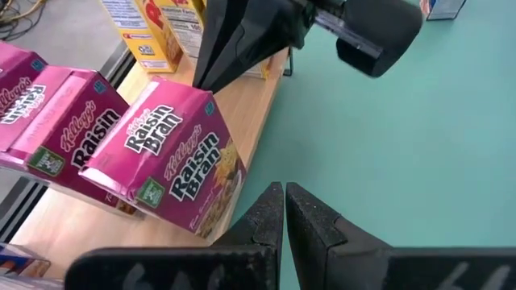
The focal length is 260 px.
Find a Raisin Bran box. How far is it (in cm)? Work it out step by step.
Pixel: (169, 143)
Opposite edges: (140, 210), (215, 102)
Span in pixels = sqrt((215 - 140)**2 + (210 - 102)**2) = 131 px
Physical span ~ 7.3 cm
Distance = focal length * physical span / span in pixels = 260 * 7.3 / 131 = 14.5 cm
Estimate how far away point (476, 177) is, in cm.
26.9
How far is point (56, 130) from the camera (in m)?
0.149
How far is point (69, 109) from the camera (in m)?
0.155
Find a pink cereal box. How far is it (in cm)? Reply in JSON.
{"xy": [22, 64], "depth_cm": 18.3}
